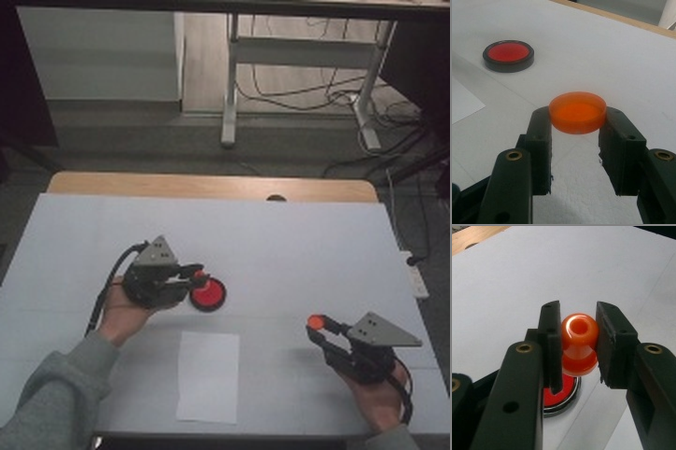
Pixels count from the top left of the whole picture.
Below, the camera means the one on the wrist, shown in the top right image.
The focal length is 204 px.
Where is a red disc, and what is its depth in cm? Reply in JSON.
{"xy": [509, 52], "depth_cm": 27.6}
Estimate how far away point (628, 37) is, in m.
0.354
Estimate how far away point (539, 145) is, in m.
0.067
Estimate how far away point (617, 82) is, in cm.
25.4
